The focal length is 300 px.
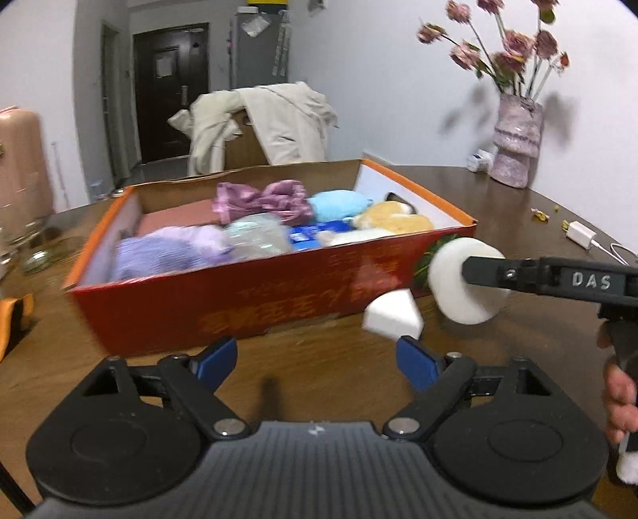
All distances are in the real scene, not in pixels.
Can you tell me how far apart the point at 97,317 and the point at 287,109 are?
1.022 meters

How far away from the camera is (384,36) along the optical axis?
42.34 inches

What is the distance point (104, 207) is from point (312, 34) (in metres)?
2.172

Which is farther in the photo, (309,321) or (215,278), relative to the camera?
(309,321)

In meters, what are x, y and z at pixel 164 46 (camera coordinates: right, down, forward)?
(-2.233, -3.196, 2.993)

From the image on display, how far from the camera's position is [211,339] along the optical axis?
204 millimetres

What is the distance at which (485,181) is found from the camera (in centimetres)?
64.8

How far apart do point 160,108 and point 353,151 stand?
357.3 cm

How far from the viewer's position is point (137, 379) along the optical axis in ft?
0.276

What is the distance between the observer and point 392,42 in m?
1.045

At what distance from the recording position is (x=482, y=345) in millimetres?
212

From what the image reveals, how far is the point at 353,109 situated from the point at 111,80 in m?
3.188

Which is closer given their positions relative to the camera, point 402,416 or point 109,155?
point 402,416

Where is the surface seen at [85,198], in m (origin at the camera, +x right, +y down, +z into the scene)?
(-2.068, -0.609, 2.001)

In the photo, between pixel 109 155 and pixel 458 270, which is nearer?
pixel 458 270

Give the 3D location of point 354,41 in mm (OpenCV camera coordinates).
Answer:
(204, -1269, 1319)

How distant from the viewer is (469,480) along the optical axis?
38mm

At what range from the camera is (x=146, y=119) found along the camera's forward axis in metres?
3.512

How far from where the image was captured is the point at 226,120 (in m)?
0.934

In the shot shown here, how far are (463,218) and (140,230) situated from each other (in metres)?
0.339

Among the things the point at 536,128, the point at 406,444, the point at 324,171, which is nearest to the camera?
the point at 406,444

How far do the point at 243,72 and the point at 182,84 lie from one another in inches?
73.35

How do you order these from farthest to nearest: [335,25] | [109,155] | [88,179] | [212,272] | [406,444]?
[109,155] > [88,179] > [335,25] > [212,272] > [406,444]
